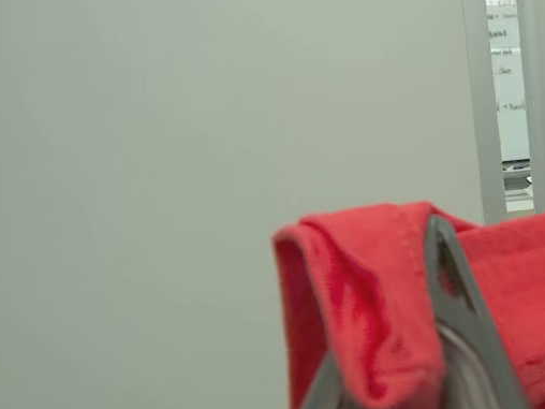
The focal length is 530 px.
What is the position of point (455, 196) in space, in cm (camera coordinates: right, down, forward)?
(21.4, -1.0, 58.9)

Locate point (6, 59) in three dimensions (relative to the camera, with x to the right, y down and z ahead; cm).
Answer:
(-27.4, -15.4, 62.3)

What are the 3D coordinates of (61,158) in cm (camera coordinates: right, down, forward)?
(-22.0, -5.1, 62.5)

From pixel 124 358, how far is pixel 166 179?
0.204 meters

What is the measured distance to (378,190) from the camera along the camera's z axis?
0.595 m

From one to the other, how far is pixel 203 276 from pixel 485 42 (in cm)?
42.1

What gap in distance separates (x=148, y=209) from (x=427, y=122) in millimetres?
329

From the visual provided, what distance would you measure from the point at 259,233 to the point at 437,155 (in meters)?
0.225

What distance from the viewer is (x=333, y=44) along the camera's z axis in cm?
59.6

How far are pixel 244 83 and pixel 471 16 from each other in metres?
0.275

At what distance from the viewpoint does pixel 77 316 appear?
63.2 cm

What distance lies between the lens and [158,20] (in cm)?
60.9

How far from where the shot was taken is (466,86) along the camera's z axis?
584 mm

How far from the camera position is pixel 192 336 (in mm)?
623

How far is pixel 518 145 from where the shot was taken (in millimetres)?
567

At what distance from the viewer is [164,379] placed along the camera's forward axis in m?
0.627

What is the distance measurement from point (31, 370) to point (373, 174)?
434 mm

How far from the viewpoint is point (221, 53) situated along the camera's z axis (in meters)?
0.606
